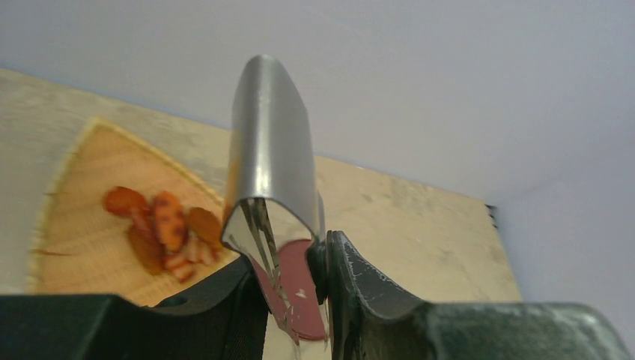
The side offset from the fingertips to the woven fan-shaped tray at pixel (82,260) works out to 24.0cm to the left.
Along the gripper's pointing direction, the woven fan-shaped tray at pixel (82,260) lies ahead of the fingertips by 7.9cm.
